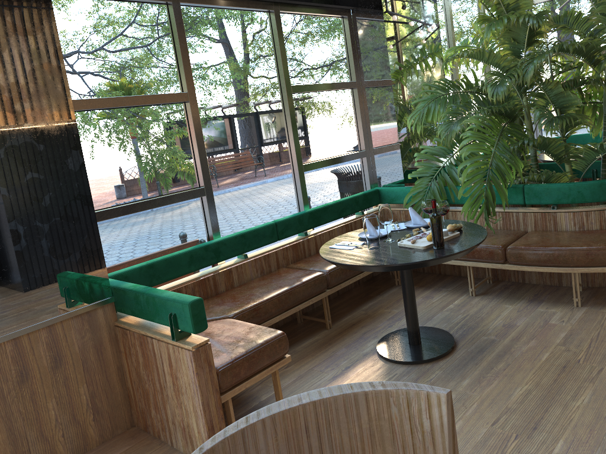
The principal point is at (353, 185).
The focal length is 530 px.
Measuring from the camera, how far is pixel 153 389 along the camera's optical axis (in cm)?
281

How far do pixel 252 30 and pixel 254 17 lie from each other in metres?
0.11

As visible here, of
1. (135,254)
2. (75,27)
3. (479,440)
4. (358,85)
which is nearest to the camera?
(479,440)

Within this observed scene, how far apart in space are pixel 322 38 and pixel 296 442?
175 inches

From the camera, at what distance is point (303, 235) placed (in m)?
4.50

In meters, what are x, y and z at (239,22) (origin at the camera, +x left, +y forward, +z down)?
(0.91, 4.23, -1.31)

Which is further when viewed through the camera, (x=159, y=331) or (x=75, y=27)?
(x=75, y=27)

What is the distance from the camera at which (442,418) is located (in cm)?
90

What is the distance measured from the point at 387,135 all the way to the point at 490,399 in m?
2.93

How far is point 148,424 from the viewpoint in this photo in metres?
2.92

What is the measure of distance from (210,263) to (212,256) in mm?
49

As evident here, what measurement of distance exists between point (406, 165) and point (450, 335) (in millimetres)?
2043

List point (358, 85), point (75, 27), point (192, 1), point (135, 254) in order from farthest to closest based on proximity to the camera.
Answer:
1. point (358, 85)
2. point (192, 1)
3. point (135, 254)
4. point (75, 27)

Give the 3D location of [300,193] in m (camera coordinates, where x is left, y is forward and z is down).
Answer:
(0.46, 4.65, 0.07)

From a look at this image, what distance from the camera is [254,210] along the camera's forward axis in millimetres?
4310

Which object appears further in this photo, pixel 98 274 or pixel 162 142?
pixel 162 142

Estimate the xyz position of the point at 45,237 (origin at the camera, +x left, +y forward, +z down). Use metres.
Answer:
(1.59, 2.72, 0.27)

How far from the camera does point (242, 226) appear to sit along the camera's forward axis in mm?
4219

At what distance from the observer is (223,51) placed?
13.5 feet

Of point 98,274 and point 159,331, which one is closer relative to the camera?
point 159,331

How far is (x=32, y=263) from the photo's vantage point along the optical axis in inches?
105

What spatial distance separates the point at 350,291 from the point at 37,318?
8.86ft

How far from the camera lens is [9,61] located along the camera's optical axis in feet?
8.54
